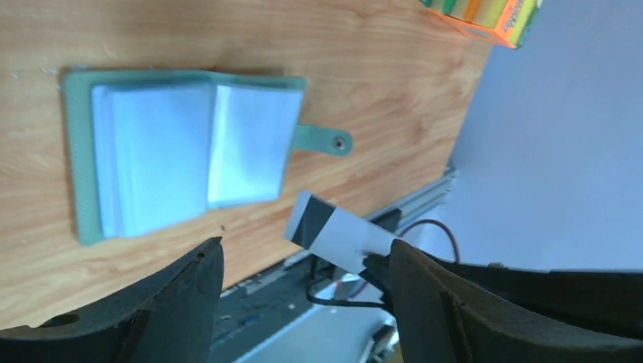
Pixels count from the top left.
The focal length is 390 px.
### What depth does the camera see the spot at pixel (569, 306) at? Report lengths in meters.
0.173

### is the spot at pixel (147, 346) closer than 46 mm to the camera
no

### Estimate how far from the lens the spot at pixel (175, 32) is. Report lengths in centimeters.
22.1

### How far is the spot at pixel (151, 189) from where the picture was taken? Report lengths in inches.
9.4

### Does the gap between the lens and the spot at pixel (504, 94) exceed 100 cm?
no

